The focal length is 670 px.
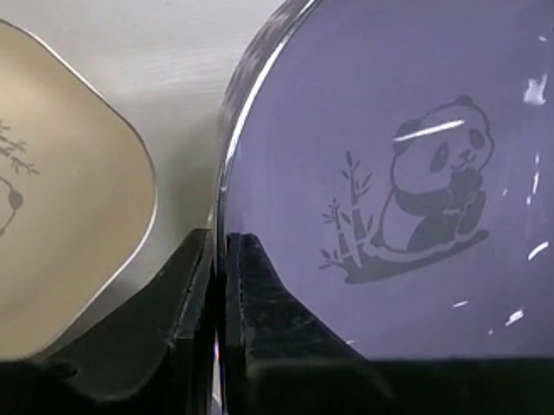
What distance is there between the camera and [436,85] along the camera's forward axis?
0.167 meters

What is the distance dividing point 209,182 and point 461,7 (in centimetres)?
21.5

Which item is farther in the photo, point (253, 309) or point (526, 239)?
point (526, 239)

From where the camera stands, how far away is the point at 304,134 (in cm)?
16.1

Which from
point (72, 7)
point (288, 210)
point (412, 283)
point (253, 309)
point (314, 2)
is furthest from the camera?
point (72, 7)

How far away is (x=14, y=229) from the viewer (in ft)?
1.067

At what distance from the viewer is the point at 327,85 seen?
156 millimetres

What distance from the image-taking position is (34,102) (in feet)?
1.023

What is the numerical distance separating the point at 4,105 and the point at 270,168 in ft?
0.656

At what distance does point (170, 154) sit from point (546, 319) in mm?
202

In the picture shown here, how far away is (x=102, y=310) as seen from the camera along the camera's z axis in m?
0.353

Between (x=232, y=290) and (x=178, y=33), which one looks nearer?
(x=232, y=290)

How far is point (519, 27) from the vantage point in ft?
0.543

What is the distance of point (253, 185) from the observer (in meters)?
0.158

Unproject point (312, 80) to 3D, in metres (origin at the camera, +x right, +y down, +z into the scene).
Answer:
(0.008, -0.030, 0.153)

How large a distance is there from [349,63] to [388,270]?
6.6 cm

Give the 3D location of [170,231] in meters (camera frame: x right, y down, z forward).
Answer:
(-0.057, 0.012, 0.354)

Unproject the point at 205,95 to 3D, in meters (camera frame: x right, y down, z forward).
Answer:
(-0.037, -0.058, 0.341)

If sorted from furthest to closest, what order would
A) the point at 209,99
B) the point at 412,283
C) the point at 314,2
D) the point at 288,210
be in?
the point at 209,99
the point at 412,283
the point at 288,210
the point at 314,2

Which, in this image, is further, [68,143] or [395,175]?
[68,143]

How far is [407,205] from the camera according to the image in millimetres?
185
